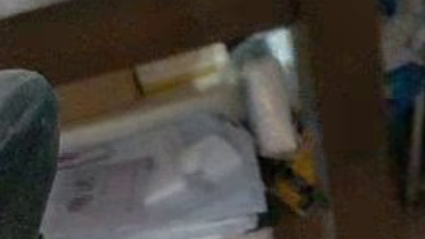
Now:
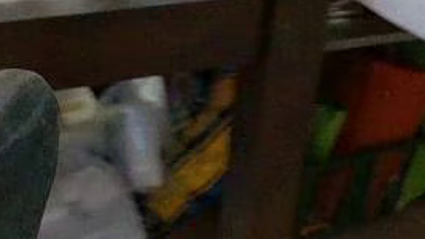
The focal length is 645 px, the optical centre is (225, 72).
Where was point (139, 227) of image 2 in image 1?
[260, 198]
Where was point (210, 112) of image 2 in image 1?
hidden
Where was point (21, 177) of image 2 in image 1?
on the gripper
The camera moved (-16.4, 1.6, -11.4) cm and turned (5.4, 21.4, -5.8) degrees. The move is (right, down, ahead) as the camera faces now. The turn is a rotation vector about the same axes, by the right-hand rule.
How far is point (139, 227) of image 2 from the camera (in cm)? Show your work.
Same point in image 1: (260, 198)
Lens distortion: small
Corrected for the turn = (260, 198) rotated by (-5.4, -21.4, 5.8) degrees = (-8, 262)
Disparity in x = -8 - 139 = -147 px
Pixels from centre = -8 - 225 = -233 px
Depth = (focal length * move right - pixels from centre * move ahead) / disparity = (645 * (-16.4) - (-233) * (-11.4)) / (-147) = (-10578 - 2656.2) / (-147) = -13234.2 / (-147) = 90.0 cm
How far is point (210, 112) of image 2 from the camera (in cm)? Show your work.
Same point in image 1: hidden, so can't triangulate
Depth: about 97.3 cm
